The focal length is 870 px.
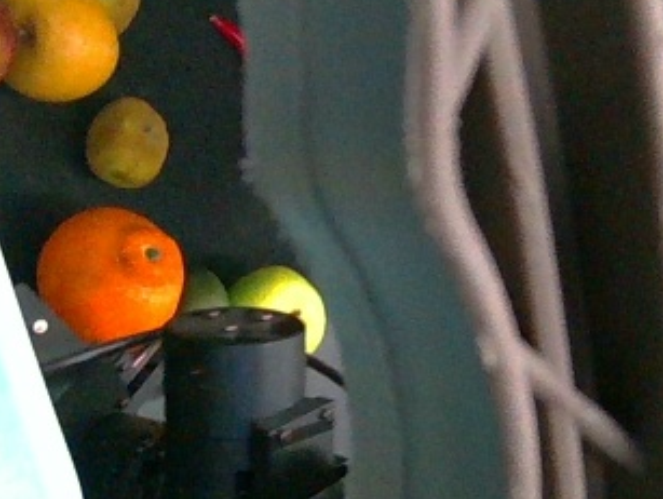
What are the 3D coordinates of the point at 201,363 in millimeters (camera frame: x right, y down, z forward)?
(-47, 42, 318)

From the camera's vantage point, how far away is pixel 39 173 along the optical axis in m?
0.586

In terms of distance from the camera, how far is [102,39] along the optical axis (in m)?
0.580

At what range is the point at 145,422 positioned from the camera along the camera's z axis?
0.359 m

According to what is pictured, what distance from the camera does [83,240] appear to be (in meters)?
0.533

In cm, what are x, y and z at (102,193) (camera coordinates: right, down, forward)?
(-15.8, -3.8, 61.8)

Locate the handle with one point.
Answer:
[556,325]

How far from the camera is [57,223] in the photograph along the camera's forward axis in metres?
0.585

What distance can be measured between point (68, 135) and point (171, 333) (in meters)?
0.321

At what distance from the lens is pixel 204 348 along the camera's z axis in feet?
1.047

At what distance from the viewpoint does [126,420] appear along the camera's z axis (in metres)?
0.363

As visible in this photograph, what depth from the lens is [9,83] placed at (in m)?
0.576
